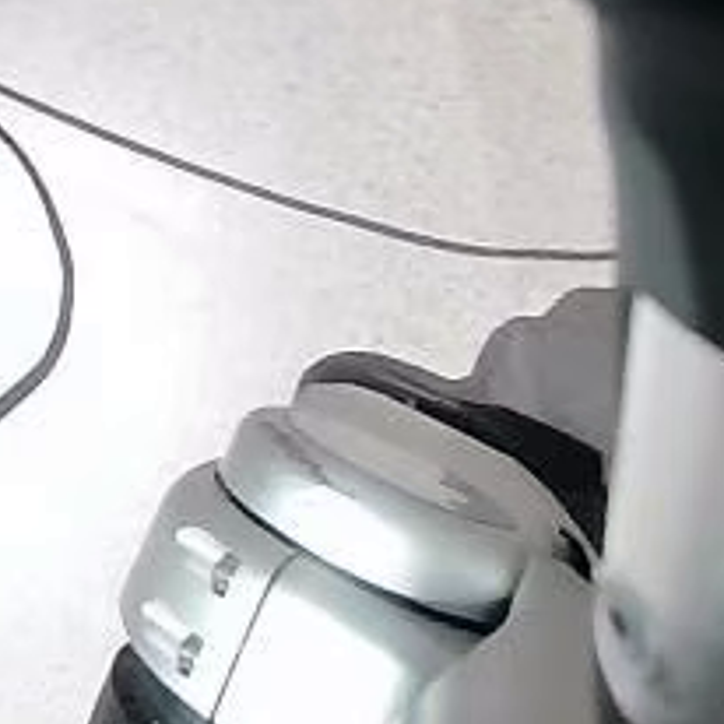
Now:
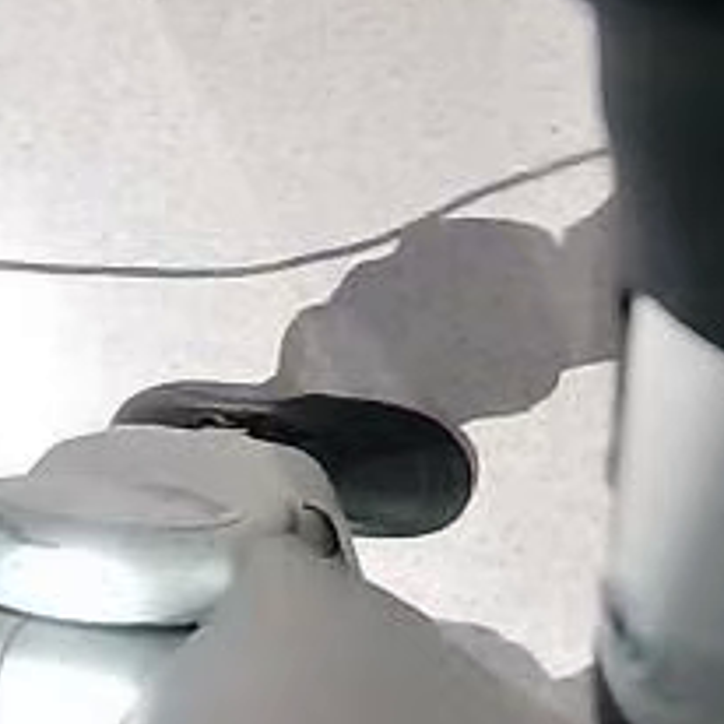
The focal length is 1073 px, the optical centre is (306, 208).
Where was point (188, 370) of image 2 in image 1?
[388, 345]
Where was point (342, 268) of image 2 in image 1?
[566, 288]
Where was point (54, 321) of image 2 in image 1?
[273, 260]
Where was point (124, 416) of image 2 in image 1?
[316, 370]
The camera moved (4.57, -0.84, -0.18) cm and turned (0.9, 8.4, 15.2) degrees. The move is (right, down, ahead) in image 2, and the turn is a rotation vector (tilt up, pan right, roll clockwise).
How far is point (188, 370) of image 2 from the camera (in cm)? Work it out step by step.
Match in image 1: (388, 345)
Lens distortion: small
Without the rotation = (388, 345) rotated by (-0.9, -8.4, -15.2) degrees = (268, 356)
Parallax in x = 268 − 188 = 80 px
Pixels from centre = 268 − 306 = -38 px
Depth = (focal length × move right − pixels from centre × move ahead) ÷ parallax = (1073 × 4.57 − (-38) × (-0.18)) ÷ 80 = (4903.61 − 6.84) ÷ 80 = 4896.77 ÷ 80 = 61.2 cm
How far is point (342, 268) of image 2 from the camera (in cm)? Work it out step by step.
Match in image 1: (566, 288)
Lens distortion: small
Without the rotation = (566, 288) rotated by (-0.9, -8.4, -15.2) degrees = (420, 254)
Parallax in x = 420 − 342 = 78 px
Pixels from centre = 420 − 306 = 114 px
Depth = (focal length × move right − pixels from centre × move ahead) ÷ parallax = (1073 × 4.57 − 114 × (-0.18)) ÷ 78 = (4903.61 − (-20.52)) ÷ 78 = 4924.13 ÷ 78 = 63.1 cm
